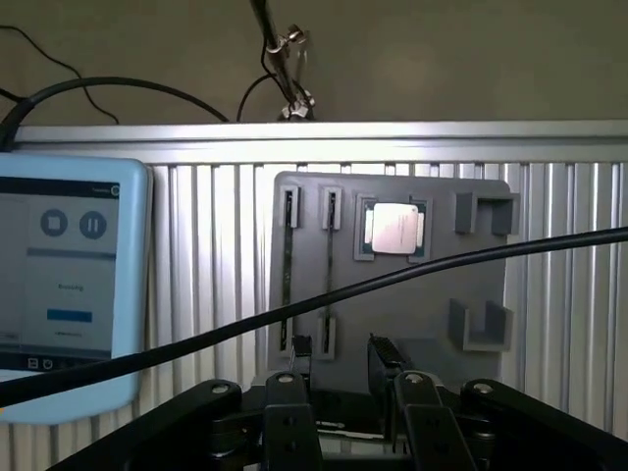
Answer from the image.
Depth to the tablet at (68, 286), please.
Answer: 32.5 cm
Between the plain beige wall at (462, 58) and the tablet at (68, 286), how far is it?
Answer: 123.8 cm
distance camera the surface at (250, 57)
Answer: 120.6 cm
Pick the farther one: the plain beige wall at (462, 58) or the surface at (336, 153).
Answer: The plain beige wall at (462, 58)
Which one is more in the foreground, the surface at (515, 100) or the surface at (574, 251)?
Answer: The surface at (574, 251)
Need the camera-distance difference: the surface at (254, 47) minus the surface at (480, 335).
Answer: 87.4 cm
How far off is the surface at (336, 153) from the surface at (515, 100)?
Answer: 107.6 cm
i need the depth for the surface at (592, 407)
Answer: 34.9 cm
